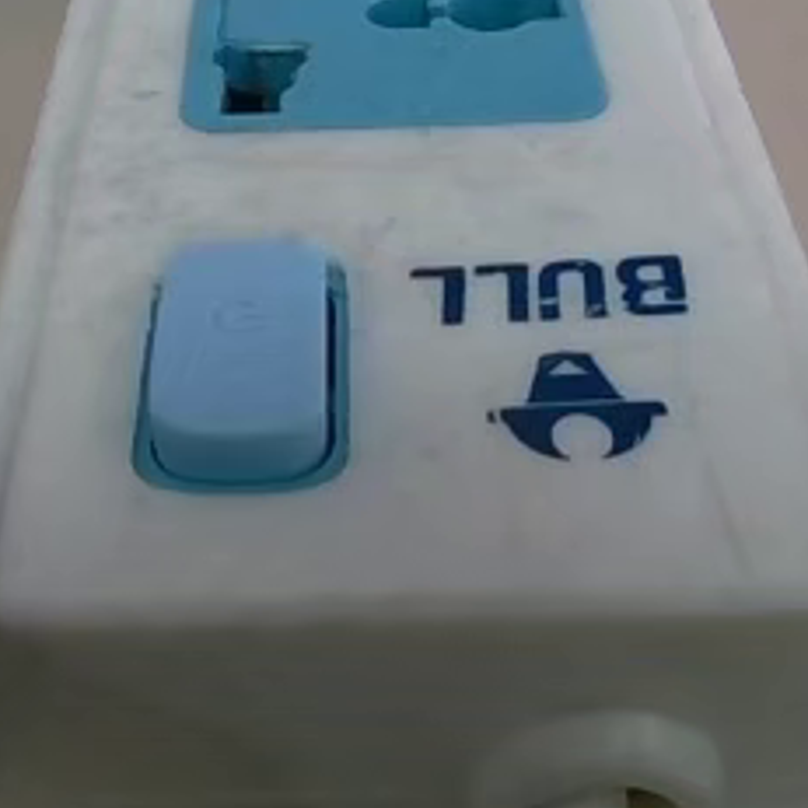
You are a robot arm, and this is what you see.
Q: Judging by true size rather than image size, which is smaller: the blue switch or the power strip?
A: blue switch
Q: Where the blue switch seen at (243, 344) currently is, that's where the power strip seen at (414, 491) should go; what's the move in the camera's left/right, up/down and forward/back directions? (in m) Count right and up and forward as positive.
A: [-0.010, +0.008, +0.004]
